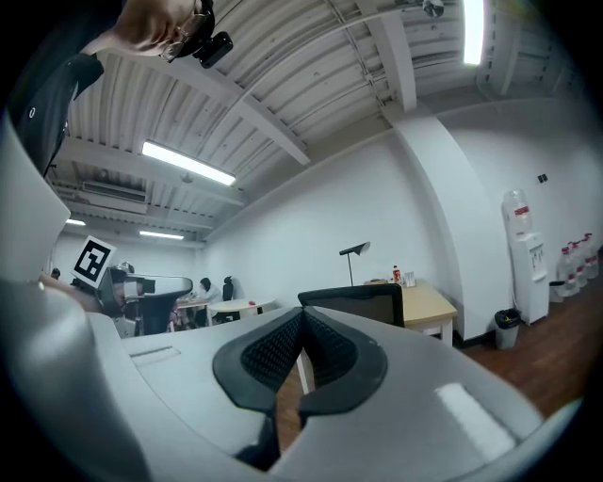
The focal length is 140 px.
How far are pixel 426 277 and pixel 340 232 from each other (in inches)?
45.30

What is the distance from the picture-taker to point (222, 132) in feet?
5.215

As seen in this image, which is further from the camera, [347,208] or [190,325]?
[190,325]

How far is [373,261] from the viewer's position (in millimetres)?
1585

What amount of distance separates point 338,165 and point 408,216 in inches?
47.17

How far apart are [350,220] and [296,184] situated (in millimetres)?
1171

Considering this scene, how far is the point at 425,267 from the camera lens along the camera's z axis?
1250mm

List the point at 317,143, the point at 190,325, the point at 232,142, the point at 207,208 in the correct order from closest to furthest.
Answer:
the point at 232,142 → the point at 317,143 → the point at 190,325 → the point at 207,208

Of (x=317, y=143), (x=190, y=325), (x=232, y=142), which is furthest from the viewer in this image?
(x=190, y=325)

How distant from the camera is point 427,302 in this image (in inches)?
24.69

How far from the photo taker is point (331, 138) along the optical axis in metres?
1.956

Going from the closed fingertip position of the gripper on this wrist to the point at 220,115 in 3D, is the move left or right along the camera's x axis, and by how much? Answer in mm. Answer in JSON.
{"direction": "left", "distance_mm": 1067}

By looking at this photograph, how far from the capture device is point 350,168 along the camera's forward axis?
72.43 inches

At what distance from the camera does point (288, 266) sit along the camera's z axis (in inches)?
89.50

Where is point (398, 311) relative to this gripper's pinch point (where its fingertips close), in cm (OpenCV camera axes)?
(38.4, 24.6, 36.8)

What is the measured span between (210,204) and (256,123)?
108.67 inches

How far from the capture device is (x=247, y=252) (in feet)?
9.626

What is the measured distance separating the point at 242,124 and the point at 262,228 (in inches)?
70.75

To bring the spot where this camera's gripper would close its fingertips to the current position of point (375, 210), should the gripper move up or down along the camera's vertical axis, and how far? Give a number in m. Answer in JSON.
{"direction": "up", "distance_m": 0.379}

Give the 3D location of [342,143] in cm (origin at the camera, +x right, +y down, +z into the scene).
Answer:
(56.4, -138.0, 184.4)

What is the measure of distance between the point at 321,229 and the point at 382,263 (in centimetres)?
92.6

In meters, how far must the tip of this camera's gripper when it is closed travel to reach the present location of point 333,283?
1.863

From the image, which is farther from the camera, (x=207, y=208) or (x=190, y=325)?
(x=207, y=208)

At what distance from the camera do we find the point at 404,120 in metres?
1.239

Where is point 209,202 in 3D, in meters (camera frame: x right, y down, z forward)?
(-2.409, -0.872, 3.194)

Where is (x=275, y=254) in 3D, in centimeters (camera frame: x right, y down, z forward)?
(-50.2, 31.0, 246.0)
